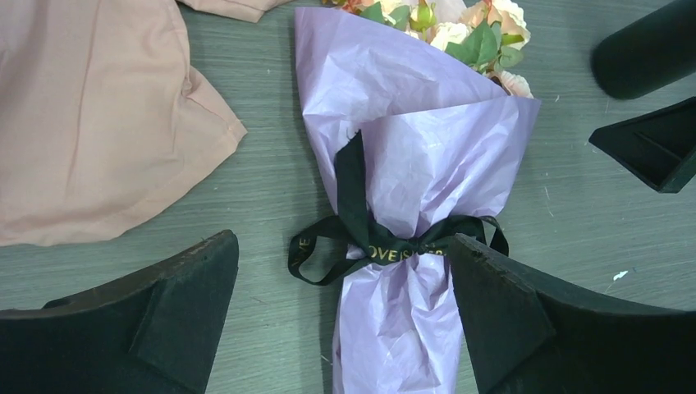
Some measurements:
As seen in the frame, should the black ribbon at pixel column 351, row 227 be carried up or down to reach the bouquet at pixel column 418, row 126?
up

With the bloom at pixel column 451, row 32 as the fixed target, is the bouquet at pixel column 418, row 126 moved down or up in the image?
up

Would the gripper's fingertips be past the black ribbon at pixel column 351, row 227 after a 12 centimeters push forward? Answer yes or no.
Yes.

